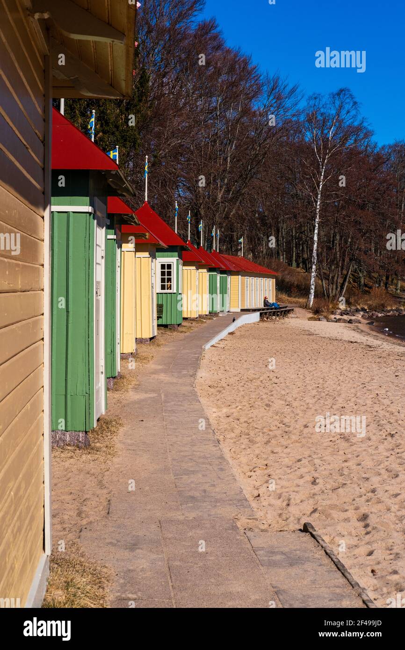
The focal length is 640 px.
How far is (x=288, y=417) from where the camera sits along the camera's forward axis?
10000 mm

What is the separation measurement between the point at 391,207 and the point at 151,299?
120 ft

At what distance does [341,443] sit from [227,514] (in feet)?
11.6

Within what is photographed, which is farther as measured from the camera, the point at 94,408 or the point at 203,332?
the point at 203,332

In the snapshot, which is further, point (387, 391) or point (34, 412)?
point (387, 391)

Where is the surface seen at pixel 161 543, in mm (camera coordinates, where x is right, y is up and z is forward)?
(-296, -1563, 4609)

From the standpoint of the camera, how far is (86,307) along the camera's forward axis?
23.4 ft

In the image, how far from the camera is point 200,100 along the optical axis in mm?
39250

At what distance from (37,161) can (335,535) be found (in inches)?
146

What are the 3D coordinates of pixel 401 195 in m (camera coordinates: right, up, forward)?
(17.01, 11.07, 54.97)

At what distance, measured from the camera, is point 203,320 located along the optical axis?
30.1 metres

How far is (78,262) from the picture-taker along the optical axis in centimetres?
707

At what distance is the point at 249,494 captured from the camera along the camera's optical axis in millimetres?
6281

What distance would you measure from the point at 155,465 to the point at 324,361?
12.0 m

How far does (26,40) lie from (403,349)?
2252cm

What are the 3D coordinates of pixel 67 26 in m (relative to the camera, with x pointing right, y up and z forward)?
(-0.71, 1.57, 3.40)

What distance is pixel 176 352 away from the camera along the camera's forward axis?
55.1 ft

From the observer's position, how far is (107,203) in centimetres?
915

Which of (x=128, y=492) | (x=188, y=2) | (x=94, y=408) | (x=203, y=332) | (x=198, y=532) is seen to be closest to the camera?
(x=198, y=532)

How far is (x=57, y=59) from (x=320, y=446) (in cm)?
590

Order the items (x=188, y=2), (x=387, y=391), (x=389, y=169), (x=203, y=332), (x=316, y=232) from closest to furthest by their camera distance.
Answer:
(x=387, y=391), (x=203, y=332), (x=188, y=2), (x=316, y=232), (x=389, y=169)

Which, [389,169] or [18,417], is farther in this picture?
[389,169]

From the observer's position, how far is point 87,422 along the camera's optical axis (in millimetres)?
7211
